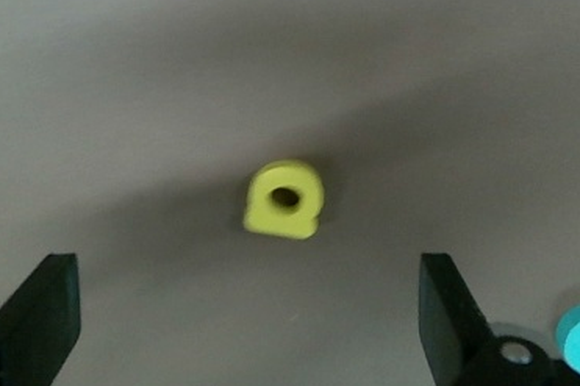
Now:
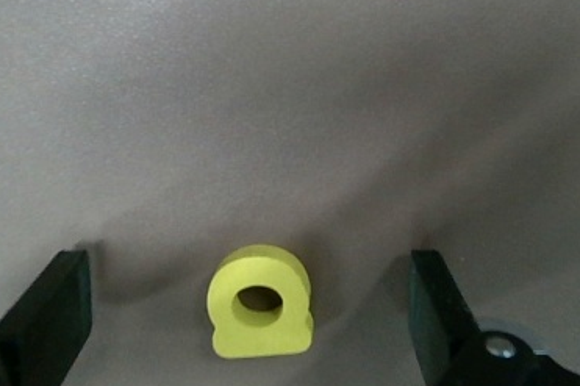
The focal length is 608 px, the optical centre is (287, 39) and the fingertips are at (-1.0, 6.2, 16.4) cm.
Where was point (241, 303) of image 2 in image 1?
[272, 197]
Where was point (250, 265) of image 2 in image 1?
[286, 172]
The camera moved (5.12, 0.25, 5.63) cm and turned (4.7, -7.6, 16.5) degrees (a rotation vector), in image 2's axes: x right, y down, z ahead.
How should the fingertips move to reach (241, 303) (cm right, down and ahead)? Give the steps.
Match in image 1: (272, 197)
Lens distortion: small
Without the rotation = (272, 197) rotated by (-4.7, 7.6, -16.5) degrees = (407, 239)
Parallax in x = 407 - 241 = 166 px
Pixels from centre = 407 - 287 = 120 px
Depth = (focal length × move right - pixels from centre × move ahead) / parallax = (608 × 5.12 - 120 × 5.63) / 166 = (3112.96 - 675.6) / 166 = 2437.36 / 166 = 14.7 cm
Right of the camera = (x - centre x) × depth / focal length = (241 - 287) × 14.7 / 608 = -1.1 cm
Down from the camera = (y - centre y) × depth / focal length = (303 - 39) × 14.7 / 608 = 6.4 cm
Offset = (right, down, depth) - fingertips = (-1.1, 6.4, 14.7) - (-1.0, 6.2, 16.4) = (-0.1, 0.2, -1.7) cm
Between the fingers? yes
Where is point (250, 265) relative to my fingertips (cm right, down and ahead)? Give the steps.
Match in image 1: (286, 172)
Lens distortion: small
Without the rotation = (286, 172) rotated by (-4.7, 7.6, -16.5) degrees = (414, 210)
Parallax in x = 414 - 250 = 164 px
Pixels from centre = 414 - 287 = 127 px
Depth = (focal length × move right - pixels from centre × move ahead) / parallax = (608 × 5.12 - 127 × 5.63) / 164 = (3112.96 - 715.01) / 164 = 2397.95 / 164 = 14.6 cm
Right of the camera = (x - centre x) × depth / focal length = (250 - 287) × 14.6 / 608 = -0.9 cm
Down from the camera = (y - centre y) × depth / focal length = (265 - 39) × 14.6 / 608 = 5.4 cm
Offset = (right, down, depth) - fingertips = (-0.9, 5.4, 14.6) - (-1.0, 6.2, 16.4) = (0.1, -0.8, -1.8) cm
Between the fingers? yes
